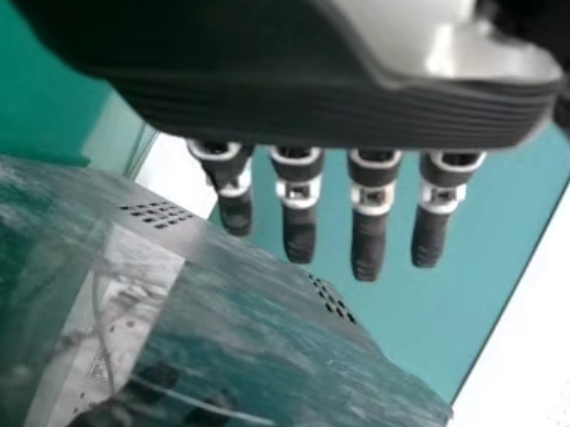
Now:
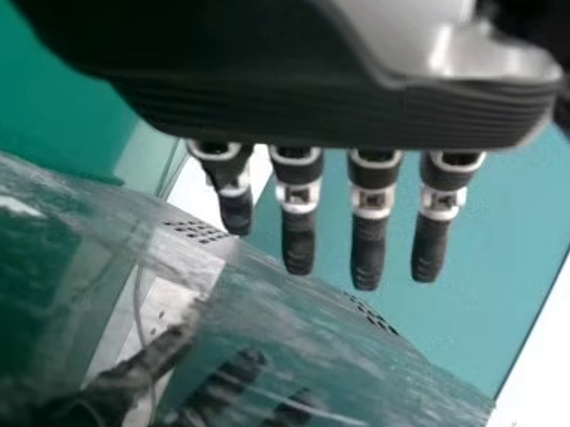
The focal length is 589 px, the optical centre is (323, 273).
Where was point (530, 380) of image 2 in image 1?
[498, 368]
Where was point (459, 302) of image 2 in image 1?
[426, 290]
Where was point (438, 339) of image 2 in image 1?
[405, 327]
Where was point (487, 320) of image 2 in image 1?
[455, 308]
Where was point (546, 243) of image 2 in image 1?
[516, 231]
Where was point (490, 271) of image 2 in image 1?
[458, 259]
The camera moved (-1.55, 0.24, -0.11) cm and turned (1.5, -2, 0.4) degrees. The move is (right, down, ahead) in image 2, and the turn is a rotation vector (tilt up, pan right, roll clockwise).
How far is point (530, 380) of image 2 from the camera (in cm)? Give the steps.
Match in image 1: (498, 368)
Lens distortion: too large to triangulate
Estimated depth ≈ 72.6 cm
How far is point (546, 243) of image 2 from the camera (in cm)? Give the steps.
Match in image 1: (516, 231)
Lens distortion: too large to triangulate
Estimated depth ≈ 73.6 cm
